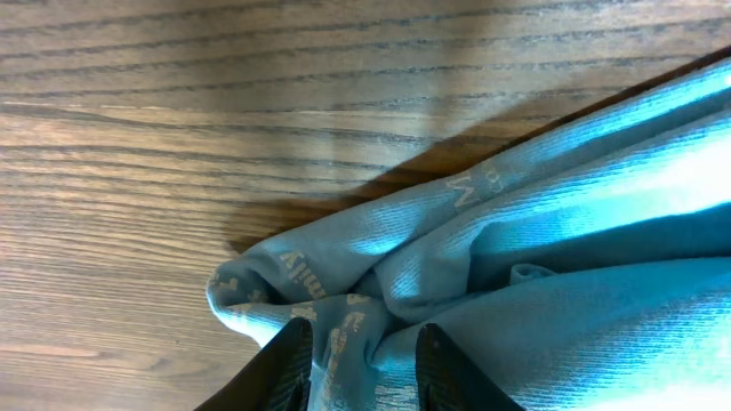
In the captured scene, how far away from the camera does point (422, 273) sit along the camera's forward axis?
102mm

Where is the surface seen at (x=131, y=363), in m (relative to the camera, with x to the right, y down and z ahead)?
(-0.145, 0.097, 0.226)

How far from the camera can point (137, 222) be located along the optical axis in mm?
127

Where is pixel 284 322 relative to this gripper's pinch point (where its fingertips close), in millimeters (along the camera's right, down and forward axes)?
(-23, 1, 14)

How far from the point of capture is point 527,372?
86 mm

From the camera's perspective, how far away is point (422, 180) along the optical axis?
0.330 feet

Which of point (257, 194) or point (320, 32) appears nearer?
point (320, 32)

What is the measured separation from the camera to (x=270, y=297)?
0.125 metres

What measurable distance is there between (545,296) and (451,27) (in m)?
0.066

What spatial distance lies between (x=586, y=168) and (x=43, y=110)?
0.455ft

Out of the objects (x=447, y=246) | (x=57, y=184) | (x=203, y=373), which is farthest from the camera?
(x=203, y=373)

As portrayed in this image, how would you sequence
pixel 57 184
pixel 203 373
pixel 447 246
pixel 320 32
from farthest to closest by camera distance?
pixel 203 373 > pixel 57 184 > pixel 447 246 > pixel 320 32

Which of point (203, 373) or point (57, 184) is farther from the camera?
point (203, 373)

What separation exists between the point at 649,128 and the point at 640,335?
4.5 cm

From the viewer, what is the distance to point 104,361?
9.04 inches

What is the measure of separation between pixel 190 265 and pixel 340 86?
3.89 inches

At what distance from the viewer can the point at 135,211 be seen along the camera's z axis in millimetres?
124

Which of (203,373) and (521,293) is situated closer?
(521,293)

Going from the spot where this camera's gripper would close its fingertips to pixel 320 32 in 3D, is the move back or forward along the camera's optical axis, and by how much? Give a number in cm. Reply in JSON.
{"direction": "back", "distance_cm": 1.9}

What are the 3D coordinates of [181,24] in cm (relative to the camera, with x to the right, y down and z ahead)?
(-4.0, -3.9, 7.9)

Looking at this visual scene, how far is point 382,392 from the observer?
104 mm

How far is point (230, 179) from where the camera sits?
0.356 ft

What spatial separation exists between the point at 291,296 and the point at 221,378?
5.73 inches

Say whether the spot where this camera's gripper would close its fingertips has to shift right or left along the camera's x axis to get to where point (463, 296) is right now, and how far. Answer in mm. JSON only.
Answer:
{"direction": "right", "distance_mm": 29}

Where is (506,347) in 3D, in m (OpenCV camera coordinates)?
(0.034, 0.034, 0.090)

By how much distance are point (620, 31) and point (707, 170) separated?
3.6 centimetres

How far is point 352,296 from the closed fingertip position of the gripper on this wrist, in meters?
0.021
